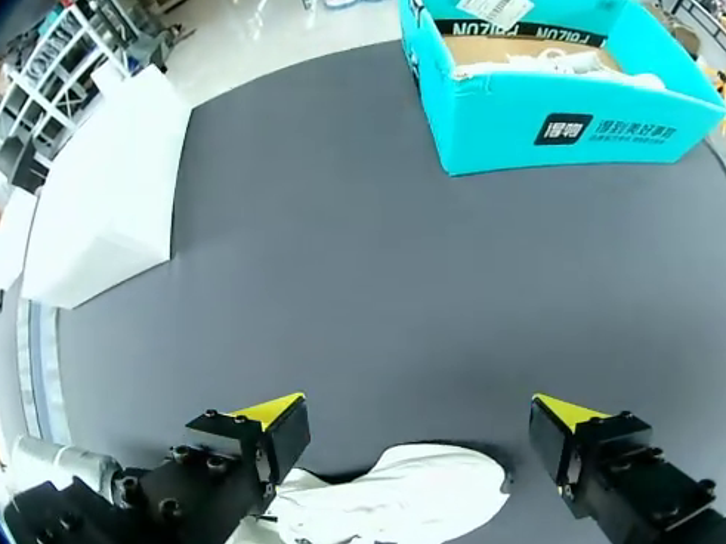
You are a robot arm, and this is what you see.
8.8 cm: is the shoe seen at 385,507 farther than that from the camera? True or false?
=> True
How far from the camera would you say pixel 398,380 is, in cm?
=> About 29.4 cm
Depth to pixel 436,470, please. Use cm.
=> About 21.7 cm
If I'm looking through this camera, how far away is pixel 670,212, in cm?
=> About 26.8 cm
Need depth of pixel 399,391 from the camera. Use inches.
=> About 11.4 in
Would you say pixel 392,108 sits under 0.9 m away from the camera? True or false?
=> True
